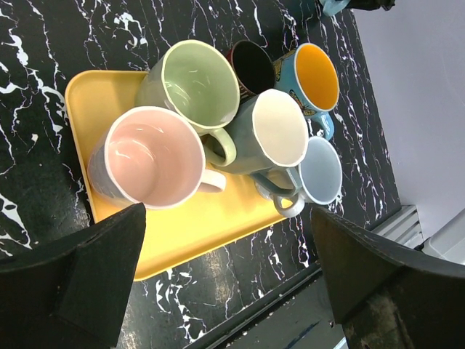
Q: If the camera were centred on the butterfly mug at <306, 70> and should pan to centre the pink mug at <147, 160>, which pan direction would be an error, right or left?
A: right
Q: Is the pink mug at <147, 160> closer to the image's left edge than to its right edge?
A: yes
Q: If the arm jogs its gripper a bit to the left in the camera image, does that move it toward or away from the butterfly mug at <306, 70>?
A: away from
